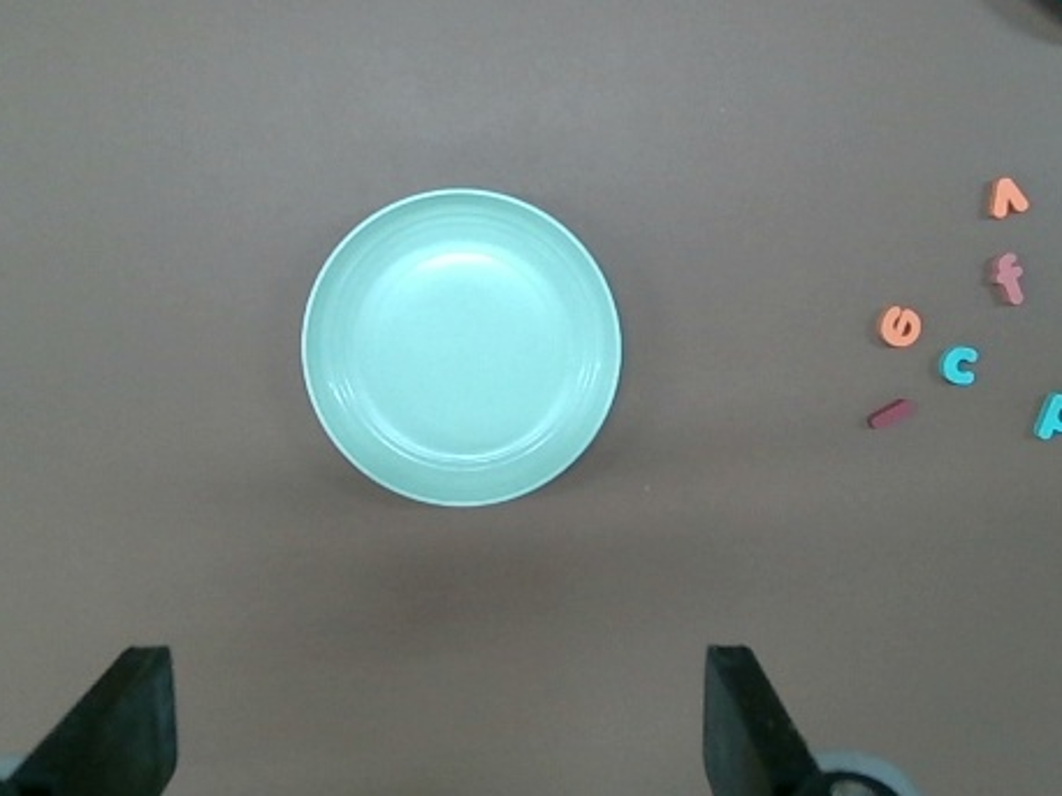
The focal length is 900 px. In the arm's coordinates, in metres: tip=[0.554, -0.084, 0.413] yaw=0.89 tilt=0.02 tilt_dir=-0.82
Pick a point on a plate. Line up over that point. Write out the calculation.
Plate: pixel (457, 328)
Spot straight below the gripper: (485, 352)
Offset right in the image ~ -0.017 m
Offset up in the image ~ 0.016 m
Image right, in the arm's axes = (cos(yaw), sin(yaw)) = (cos(0.89), sin(0.89)) = (0.629, 0.777)
Image up, in the arm's axes = (-sin(yaw), cos(yaw)) = (-0.777, 0.629)
Move = offset right * image right + offset up * image up = -0.017 * (0.629, 0.777) + 0.016 * (-0.777, 0.629) = (-0.023, -0.003) m
Goal = tip + move = (0.554, -0.084) + (-0.023, -0.003) = (0.531, -0.087) m
Distance to move = sqrt((-0.023)**2 + (-0.003)**2) = 0.023 m
Lined up already (within 0.02 m)? 0.023 >= 0.02, so no
